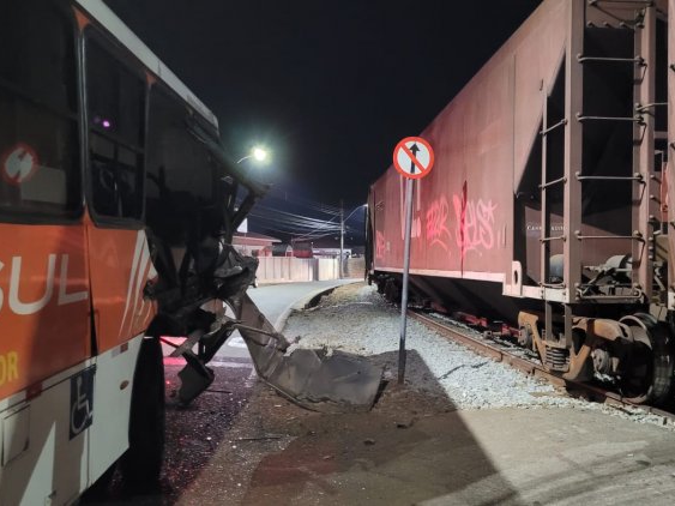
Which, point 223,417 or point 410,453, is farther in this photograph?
point 223,417

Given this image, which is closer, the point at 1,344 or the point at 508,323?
the point at 1,344

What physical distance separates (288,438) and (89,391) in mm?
2645

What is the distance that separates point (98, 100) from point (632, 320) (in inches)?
187

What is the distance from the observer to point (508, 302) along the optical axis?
8.33m

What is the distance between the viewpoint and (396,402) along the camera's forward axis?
6140 mm

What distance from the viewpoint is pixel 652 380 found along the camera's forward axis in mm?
5126

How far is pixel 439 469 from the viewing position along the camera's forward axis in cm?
428

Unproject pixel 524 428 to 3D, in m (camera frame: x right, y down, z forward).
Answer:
(1.69, 1.59, 5.08)

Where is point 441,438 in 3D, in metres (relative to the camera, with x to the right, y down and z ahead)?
(0.93, 1.64, 5.00)

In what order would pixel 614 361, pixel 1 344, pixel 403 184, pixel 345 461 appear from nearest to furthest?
pixel 1 344 → pixel 345 461 → pixel 614 361 → pixel 403 184

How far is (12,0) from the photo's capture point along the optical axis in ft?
7.10

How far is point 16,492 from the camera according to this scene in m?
2.05

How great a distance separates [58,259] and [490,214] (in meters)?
6.22

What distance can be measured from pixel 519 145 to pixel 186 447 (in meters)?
4.90

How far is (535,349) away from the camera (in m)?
7.15

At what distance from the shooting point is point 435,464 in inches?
173

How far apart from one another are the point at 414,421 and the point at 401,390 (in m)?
1.08

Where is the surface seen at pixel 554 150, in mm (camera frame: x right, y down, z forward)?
(2585, -1219, 6668)

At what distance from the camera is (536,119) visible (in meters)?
6.29

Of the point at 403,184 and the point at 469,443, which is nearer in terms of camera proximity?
the point at 469,443

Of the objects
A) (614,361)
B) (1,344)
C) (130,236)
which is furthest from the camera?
(614,361)

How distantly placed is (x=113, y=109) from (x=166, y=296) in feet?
5.10
